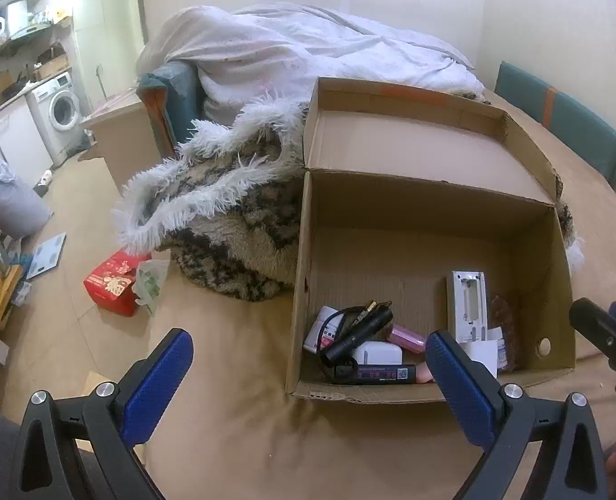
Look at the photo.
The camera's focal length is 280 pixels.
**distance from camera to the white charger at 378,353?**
9.7 inches

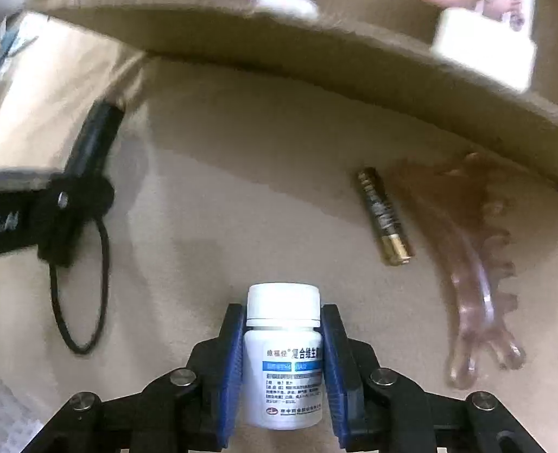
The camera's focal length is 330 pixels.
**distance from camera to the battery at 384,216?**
5.2 inches

